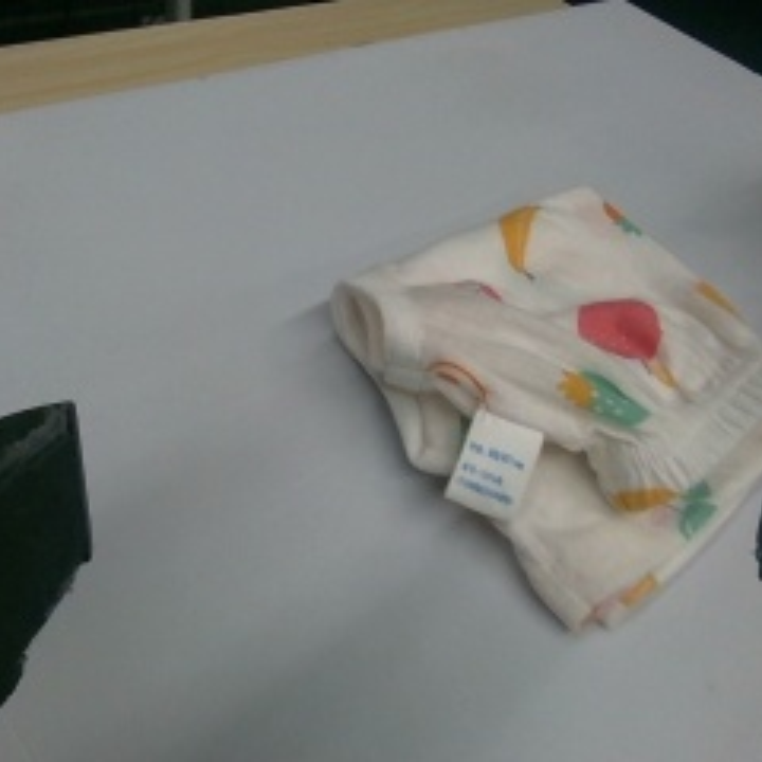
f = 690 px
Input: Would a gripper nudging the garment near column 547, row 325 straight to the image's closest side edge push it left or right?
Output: right
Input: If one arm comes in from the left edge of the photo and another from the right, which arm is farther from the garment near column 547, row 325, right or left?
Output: left
